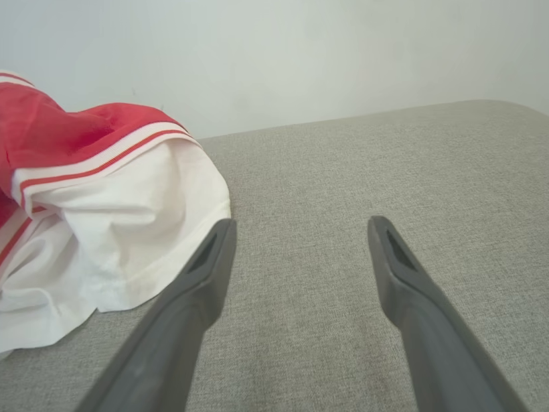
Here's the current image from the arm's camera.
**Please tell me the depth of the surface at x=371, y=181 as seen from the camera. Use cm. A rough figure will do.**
27 cm

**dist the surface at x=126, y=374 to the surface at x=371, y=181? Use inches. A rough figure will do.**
9 in

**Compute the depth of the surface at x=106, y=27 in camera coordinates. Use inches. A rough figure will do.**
19 in

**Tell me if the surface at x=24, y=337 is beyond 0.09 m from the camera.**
Yes

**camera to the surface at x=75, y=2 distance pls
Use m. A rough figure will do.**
0.47 m

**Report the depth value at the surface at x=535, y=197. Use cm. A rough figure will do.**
23 cm

